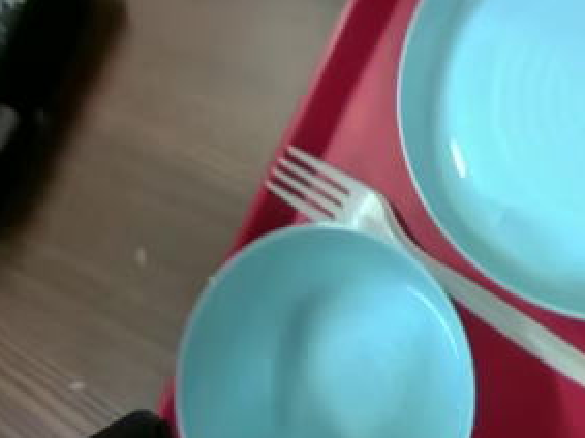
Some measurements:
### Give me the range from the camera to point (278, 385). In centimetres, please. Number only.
30.6

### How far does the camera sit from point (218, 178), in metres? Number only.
0.342

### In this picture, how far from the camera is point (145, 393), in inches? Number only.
13.6

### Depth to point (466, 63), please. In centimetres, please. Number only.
27.9

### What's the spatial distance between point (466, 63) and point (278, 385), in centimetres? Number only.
16.4

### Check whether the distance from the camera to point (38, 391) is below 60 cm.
yes

